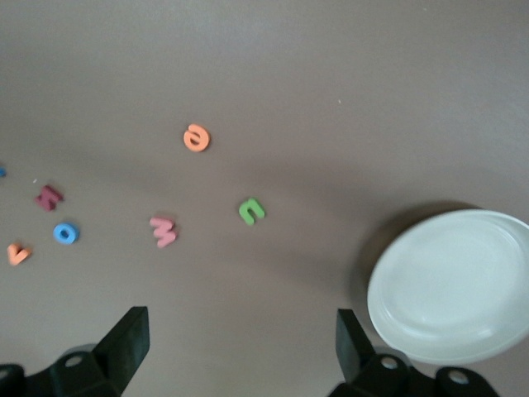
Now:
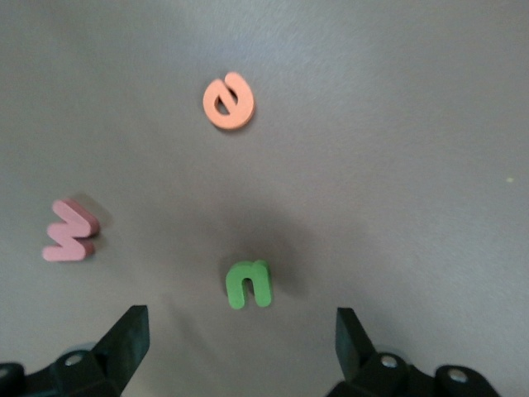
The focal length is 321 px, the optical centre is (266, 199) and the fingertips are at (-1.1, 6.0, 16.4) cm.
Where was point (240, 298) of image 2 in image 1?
[250, 218]
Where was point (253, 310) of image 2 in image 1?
[259, 221]
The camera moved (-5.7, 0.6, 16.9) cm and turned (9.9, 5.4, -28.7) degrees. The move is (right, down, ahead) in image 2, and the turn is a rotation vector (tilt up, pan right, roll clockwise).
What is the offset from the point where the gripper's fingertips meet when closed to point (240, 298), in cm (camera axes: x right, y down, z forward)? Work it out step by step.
Match in image 1: (250, 218)
Lens distortion: small
Corrected for the turn = (250, 218) rotated by (-9.9, -5.4, 28.7) degrees = (199, 255)
Parallax in y = 255 − 298 = -43 px
Pixels from centre = 255 − 199 = 56 px
Depth = (focal length × move down − pixels from centre × move ahead) / parallax = (321 × 0.6 − 56 × 16.9) / (-43) = (192.6 − 946.4) / (-43) = -753.8 / (-43) = 17.5 cm
Right of the camera = (x − centre x) × depth / focal length = (240 − 266) × 17.5 / 321 = -1.4 cm
Down from the camera = (y − centre y) × depth / focal length = (298 − 199) × 17.5 / 321 = 5.4 cm
Offset = (right, down, depth) − fingertips = (-1.4, 5.4, 17.5) − (-1.1, 6.0, 16.4) = (-0.3, -0.6, 1.1) cm
Would the fingertips close on that exact spot? maybe
